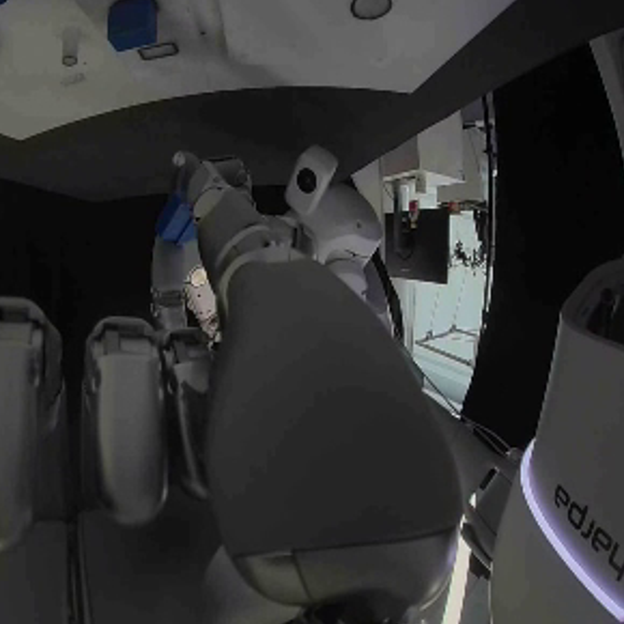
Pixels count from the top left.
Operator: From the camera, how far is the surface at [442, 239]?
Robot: 1.592m.
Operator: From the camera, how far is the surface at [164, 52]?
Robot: 0.132m.
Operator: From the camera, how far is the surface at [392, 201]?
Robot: 1.775m.
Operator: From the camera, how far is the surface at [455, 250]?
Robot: 3.177m.
